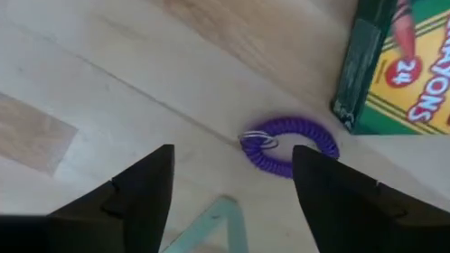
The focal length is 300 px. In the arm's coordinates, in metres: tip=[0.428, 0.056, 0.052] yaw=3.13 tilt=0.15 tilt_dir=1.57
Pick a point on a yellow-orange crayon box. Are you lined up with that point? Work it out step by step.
Yellow-orange crayon box: pixel (416, 89)
Spot straight below the gripper: (225, 85)
Gap right in the picture ≈ 0.086 m
Gap up in the picture ≈ 0.011 m
Picture right, in the arm's axes = (cos(yaw), sin(yaw)) = (cos(3.13), sin(3.13)) = (-1.000, 0.012)
Picture up, in the arm's axes = (-sin(yaw), cos(yaw)) = (-0.012, -1.000)
Move = gap right × picture right + gap up × picture up = 0.086 × (-1.000, 0.012) + 0.011 × (-0.012, -1.000) = (-0.086, -0.010) m
Target = tip + move = (0.428, 0.056) + (-0.086, -0.010) = (0.342, 0.046) m
Length of the move = √((-0.086)² + (-0.010)²) = 0.087 m
Lined up (within 0.02 m)? 0.087 ≥ 0.02, so no
